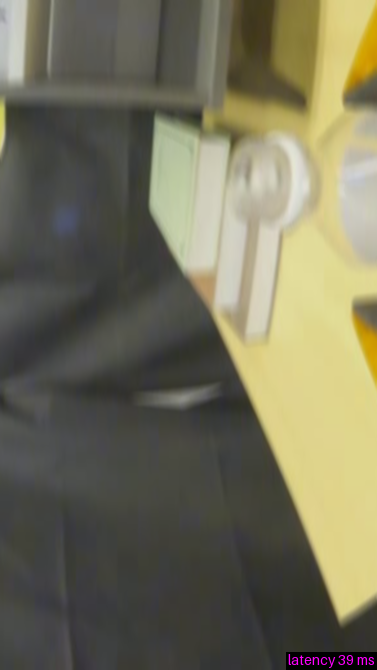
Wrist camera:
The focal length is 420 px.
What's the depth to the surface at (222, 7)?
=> ~29.8 cm
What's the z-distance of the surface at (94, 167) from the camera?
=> ~79.2 cm
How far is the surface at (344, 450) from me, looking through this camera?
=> ~41.8 cm
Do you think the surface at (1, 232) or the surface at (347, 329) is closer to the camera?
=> The surface at (347, 329)
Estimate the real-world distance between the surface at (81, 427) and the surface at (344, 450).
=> ~78.1 cm
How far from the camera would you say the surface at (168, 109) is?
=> ~74.1 cm
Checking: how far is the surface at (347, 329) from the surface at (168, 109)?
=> ~61.1 cm
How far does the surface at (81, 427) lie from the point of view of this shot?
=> ~101.8 cm
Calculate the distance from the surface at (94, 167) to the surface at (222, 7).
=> ~56.5 cm
